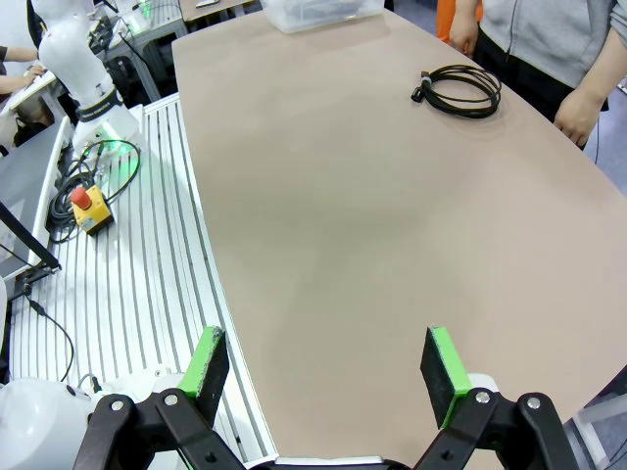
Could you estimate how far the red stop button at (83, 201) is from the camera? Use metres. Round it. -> 0.63 metres.
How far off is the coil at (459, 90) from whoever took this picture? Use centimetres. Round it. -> 57 centimetres.
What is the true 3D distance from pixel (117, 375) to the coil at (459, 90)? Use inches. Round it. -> 31 inches.
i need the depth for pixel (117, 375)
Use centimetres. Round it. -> 50 centimetres.
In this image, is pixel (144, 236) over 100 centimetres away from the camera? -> No.
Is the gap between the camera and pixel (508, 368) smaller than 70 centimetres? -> Yes.
